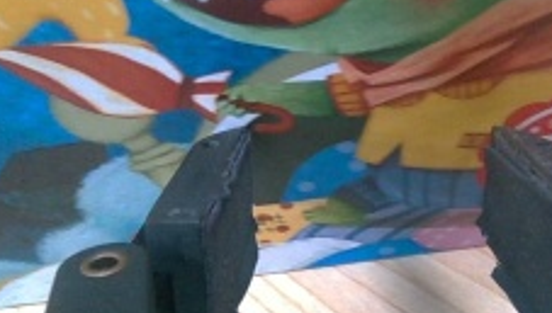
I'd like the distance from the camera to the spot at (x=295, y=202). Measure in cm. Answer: 12.6 cm
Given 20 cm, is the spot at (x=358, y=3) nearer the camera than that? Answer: Yes
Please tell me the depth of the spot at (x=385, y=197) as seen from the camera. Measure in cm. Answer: 12.5 cm
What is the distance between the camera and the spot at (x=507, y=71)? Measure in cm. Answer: 9.8 cm
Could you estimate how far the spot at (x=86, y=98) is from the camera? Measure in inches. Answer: 4.1 in
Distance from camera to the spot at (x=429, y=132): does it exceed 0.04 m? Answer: Yes
